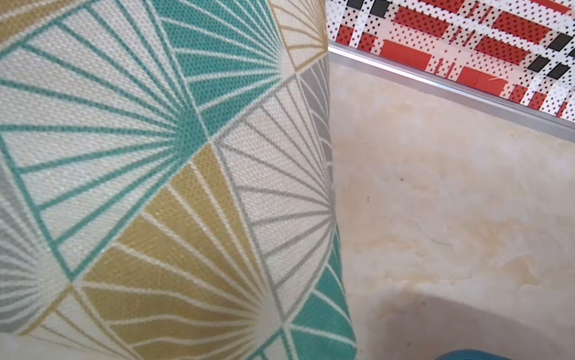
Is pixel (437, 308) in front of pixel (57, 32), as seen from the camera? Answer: No.
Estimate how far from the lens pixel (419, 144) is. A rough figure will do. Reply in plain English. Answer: The depth is 16 inches.
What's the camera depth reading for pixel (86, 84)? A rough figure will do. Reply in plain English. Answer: Roughly 6 inches from the viewpoint.
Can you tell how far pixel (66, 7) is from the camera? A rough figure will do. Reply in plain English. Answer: Maybe 6 inches.
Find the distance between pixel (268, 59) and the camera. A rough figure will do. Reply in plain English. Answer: Close to 7 inches.
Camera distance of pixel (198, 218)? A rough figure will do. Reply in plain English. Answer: Looks like 6 inches.
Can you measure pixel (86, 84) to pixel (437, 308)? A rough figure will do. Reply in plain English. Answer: Close to 12 inches.
